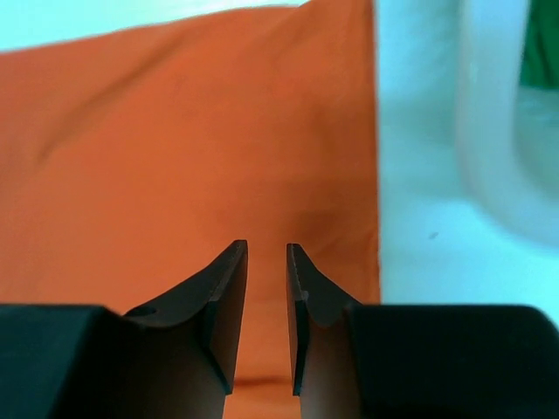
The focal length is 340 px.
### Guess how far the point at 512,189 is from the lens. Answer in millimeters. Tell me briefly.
In this image, the depth of the point at 512,189 is roughly 186 mm.

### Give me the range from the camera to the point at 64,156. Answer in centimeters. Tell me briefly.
The point at 64,156 appears at a camera distance of 20.6 cm.

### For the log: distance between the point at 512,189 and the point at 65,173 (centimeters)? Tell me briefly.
Measured point to point, the point at 512,189 and the point at 65,173 are 26.3 cm apart.

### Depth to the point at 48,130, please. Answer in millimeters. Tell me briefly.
Seen from the camera, the point at 48,130 lies at a depth of 201 mm.

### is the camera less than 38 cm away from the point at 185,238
yes

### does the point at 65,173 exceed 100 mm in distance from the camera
yes

